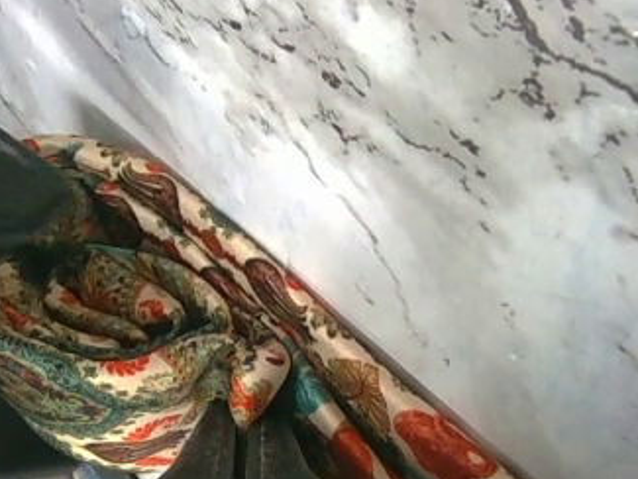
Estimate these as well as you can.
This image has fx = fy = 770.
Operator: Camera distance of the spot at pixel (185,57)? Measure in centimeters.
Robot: 12.3
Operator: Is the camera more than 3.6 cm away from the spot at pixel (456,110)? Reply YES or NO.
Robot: YES
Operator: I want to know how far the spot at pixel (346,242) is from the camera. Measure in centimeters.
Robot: 11.1
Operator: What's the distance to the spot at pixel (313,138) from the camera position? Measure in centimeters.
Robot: 10.6
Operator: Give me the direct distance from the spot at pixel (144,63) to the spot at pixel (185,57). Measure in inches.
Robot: 0.6
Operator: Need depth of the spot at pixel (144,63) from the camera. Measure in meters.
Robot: 0.135
